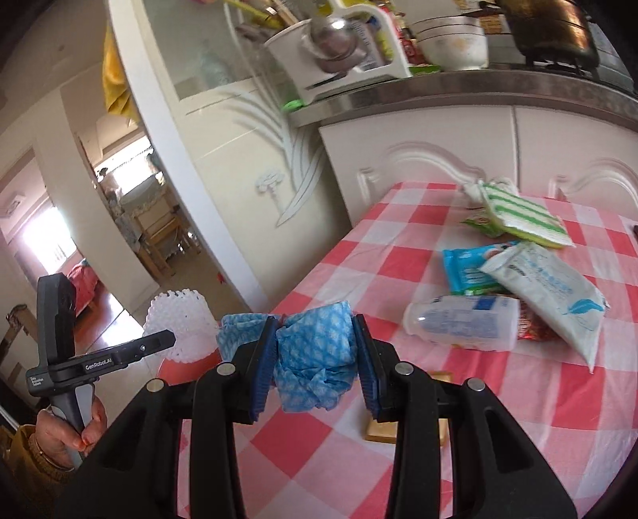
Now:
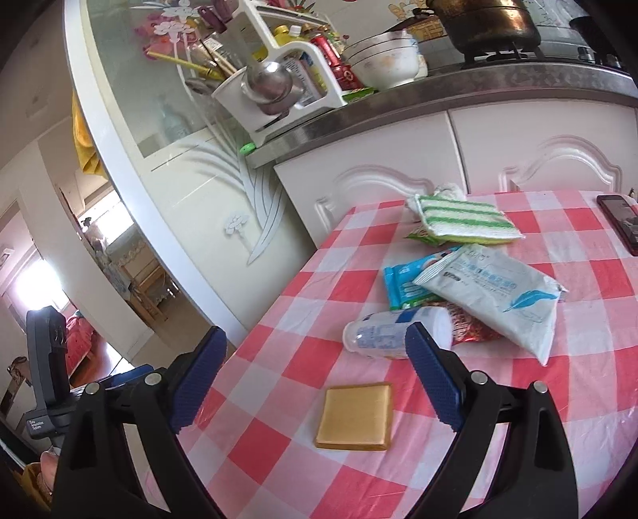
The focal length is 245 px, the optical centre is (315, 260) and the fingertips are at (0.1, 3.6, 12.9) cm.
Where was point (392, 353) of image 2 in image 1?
[462, 342]
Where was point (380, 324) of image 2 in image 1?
[455, 309]
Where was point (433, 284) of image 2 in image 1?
[500, 274]
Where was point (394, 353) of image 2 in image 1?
[465, 341]
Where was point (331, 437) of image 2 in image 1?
[384, 430]
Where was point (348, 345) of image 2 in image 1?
[408, 327]
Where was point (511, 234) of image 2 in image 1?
[565, 241]
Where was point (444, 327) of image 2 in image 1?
[517, 320]
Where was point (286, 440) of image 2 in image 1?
[327, 428]
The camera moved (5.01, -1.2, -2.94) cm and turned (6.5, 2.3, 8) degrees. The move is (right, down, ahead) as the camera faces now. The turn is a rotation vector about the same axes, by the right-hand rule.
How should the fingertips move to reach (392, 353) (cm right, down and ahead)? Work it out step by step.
In image 1: (462, 342)
Lens distortion: too large to triangulate
Depth by eye ~ 17.5 cm
Right of the camera ~ 6.0 cm
Down from the camera ~ 7.3 cm
Offset = (right, down, depth) - fingertips = (6.0, 7.3, 17.5) - (0.1, 3.6, 12.9) = (5.9, 3.7, 4.6) cm
Between the fingers? no
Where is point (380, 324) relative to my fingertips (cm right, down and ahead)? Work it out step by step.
In image 1: (455, 309)
Lens distortion: too large to triangulate
Depth by eye ~ 18.5 cm
Right of the camera ~ 5.2 cm
Down from the camera ~ 5.1 cm
Offset = (right, down, depth) - fingertips = (5.2, 5.1, 18.5) - (0.1, 3.6, 12.9) = (5.1, 1.5, 5.6) cm
Between the fingers? no
